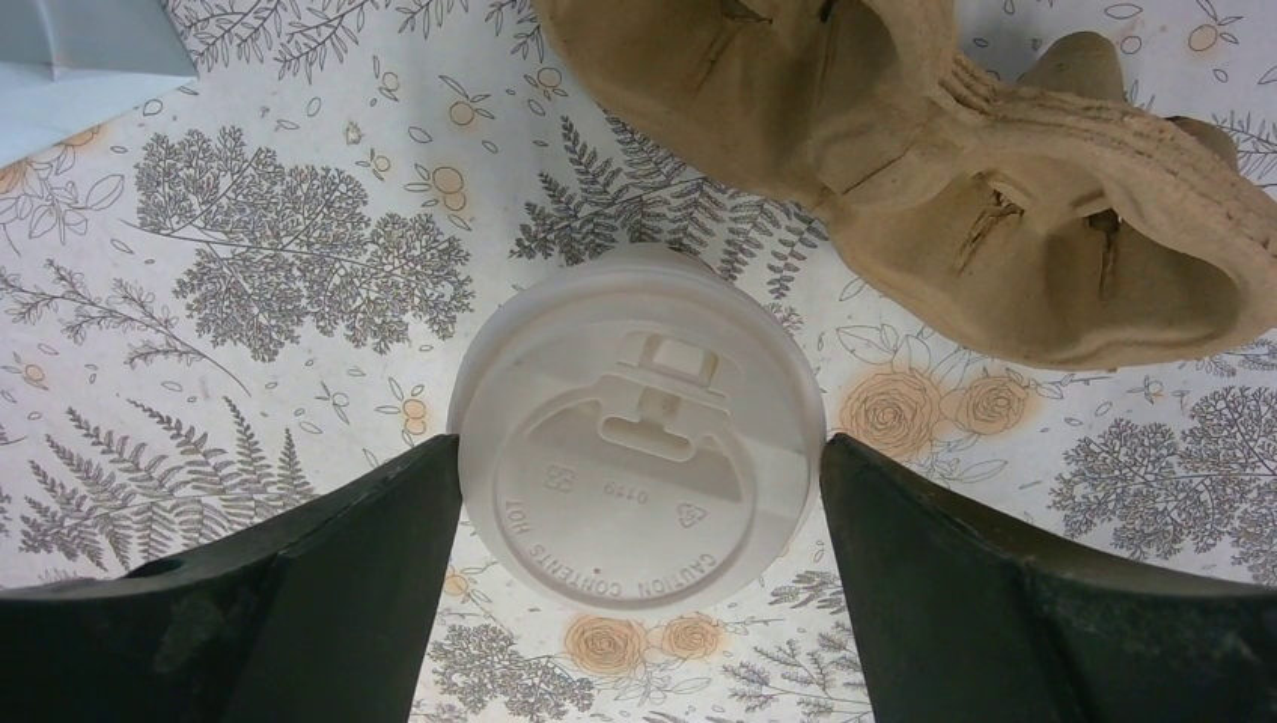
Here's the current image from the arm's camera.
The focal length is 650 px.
What's the grasp width for the lid? Report lengths in m. -> Around 0.085 meters, I'd say.
